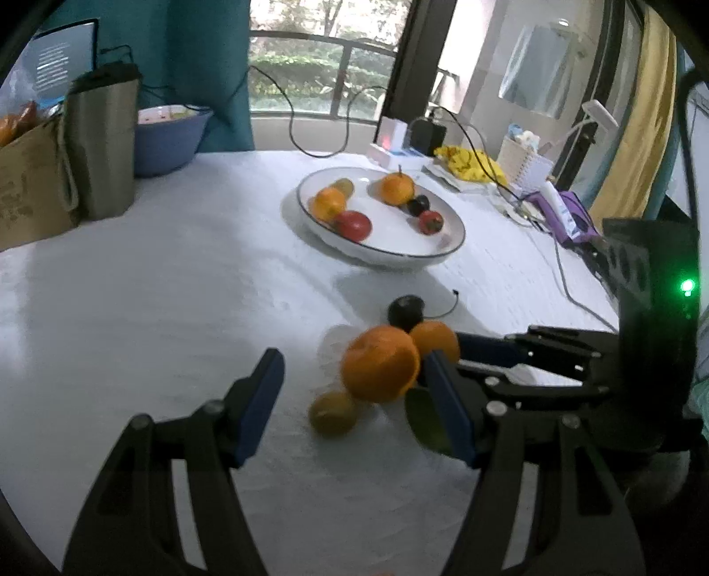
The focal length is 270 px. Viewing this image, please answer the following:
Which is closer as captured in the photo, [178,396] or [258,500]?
[258,500]

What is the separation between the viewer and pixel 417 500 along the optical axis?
0.348ft

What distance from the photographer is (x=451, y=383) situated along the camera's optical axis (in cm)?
8.6

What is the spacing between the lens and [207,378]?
0.130 m

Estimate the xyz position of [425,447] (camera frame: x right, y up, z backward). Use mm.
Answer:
(40, -91, -129)

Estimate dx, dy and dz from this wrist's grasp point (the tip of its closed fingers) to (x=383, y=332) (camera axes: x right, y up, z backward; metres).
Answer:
(0.016, 0.010, -0.012)

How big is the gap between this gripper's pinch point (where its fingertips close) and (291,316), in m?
0.061

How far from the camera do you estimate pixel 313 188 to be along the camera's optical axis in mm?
268

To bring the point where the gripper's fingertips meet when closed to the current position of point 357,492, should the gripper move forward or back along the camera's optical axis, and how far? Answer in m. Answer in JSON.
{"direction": "back", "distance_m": 0.025}

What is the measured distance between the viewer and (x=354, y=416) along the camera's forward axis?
12.3cm

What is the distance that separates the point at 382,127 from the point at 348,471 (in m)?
0.479

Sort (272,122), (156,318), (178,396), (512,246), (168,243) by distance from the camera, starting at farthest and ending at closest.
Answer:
(272,122) → (512,246) → (168,243) → (156,318) → (178,396)

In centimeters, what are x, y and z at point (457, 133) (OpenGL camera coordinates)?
(76.2, 112.2, -166.3)

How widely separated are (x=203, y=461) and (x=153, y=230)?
231 mm

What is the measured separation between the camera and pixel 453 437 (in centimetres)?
7.5

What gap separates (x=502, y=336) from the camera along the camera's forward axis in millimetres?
204

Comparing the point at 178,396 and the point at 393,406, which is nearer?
the point at 178,396

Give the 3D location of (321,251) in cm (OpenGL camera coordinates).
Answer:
(-2.7, 3.0, -22.8)

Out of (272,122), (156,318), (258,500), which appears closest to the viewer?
(258,500)

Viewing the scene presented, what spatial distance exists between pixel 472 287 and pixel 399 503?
197mm

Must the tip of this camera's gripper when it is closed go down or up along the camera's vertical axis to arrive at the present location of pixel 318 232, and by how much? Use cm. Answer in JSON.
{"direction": "up", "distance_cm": 7.9}

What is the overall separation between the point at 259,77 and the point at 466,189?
5.409 feet

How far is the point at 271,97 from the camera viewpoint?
139.8 centimetres

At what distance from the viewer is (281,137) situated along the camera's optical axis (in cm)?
148.6

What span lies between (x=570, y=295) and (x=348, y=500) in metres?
0.353

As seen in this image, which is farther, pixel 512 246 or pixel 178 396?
pixel 512 246

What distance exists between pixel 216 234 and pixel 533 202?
52.7cm
